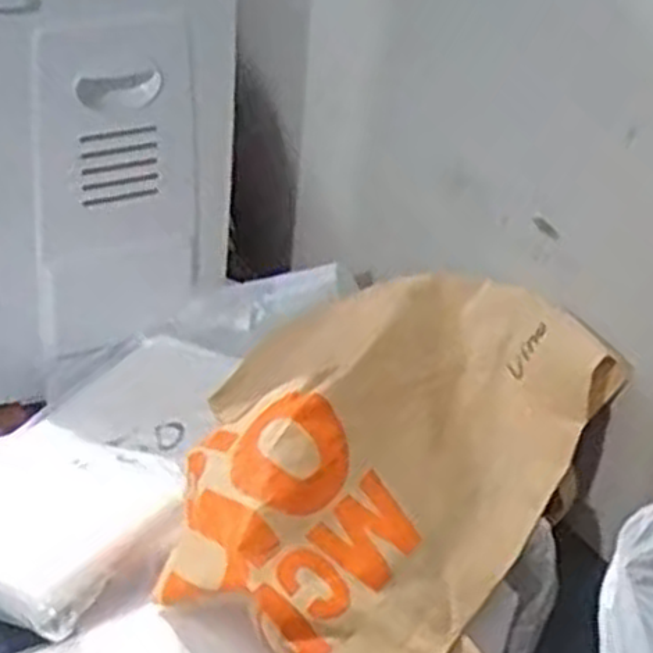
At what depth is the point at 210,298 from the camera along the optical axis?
103.3 cm

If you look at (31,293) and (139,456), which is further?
(31,293)

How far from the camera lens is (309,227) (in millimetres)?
1106

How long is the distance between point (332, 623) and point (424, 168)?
492 millimetres

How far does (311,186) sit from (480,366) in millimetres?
351

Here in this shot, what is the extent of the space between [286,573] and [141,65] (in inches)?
19.30

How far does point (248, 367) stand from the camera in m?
0.86

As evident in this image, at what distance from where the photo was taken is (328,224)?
107.1 cm

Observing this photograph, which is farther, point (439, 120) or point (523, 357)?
point (439, 120)

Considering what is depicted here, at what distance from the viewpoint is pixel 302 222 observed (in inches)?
44.14

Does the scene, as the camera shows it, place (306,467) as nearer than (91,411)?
Yes

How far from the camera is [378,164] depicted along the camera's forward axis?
3.331ft

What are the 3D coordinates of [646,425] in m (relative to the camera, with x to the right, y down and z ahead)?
(0.230, 0.073, 0.764)

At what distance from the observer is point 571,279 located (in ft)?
2.69

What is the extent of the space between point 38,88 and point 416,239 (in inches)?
14.80

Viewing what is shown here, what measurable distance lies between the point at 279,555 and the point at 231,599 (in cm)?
4.3

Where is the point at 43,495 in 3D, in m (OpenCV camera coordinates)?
(-0.232, 0.138, 0.821)

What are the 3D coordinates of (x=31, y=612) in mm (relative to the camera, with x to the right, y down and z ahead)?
(-205, 198, 687)

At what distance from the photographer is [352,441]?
2.436 ft

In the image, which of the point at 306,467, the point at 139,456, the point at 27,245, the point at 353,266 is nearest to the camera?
the point at 306,467

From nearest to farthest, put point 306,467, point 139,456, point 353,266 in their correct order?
point 306,467, point 139,456, point 353,266

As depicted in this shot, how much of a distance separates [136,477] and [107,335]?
21.8 cm

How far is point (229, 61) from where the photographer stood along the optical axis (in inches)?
37.73
